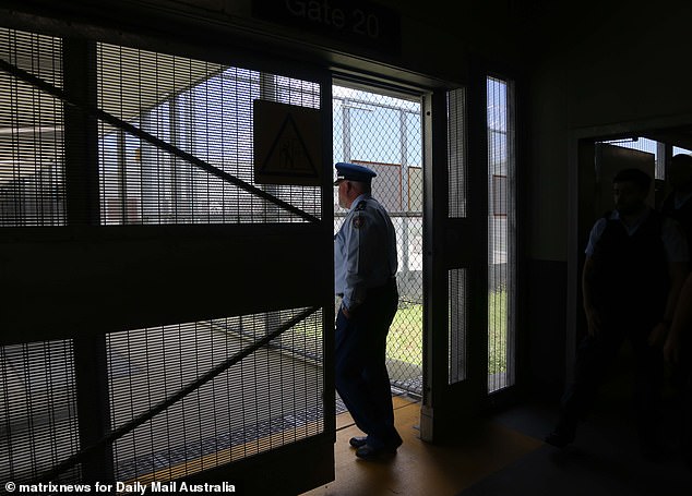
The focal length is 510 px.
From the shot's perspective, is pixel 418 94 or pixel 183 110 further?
pixel 418 94

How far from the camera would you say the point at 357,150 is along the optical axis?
438 cm

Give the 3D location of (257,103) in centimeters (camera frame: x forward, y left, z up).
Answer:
(245, 42, 69)

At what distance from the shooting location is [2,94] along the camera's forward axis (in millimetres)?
1838

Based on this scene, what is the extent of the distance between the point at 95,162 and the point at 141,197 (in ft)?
0.72

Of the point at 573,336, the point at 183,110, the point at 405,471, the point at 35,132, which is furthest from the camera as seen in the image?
the point at 573,336

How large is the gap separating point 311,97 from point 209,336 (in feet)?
4.27

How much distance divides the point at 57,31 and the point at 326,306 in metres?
1.70

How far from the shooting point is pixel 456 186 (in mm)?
3480

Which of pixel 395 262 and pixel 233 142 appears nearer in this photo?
pixel 233 142

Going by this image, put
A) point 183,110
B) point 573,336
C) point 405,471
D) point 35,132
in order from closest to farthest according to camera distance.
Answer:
point 35,132
point 183,110
point 405,471
point 573,336

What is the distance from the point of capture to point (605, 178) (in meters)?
4.01

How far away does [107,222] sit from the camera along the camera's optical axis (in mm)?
2047

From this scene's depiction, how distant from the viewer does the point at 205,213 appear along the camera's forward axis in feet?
7.59

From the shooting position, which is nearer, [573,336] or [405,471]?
[405,471]

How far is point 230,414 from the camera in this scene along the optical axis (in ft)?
7.95

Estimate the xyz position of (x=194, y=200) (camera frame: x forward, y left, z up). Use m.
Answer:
(2.28, 0.67, 0.21)

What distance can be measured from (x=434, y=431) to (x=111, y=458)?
204 centimetres

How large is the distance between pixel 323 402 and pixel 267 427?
34 cm

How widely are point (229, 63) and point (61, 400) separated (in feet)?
5.22

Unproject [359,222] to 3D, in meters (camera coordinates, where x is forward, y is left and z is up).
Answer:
(3.13, -0.08, 0.15)

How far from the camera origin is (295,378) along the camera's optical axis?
264 centimetres

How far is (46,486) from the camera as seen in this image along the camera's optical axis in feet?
6.36
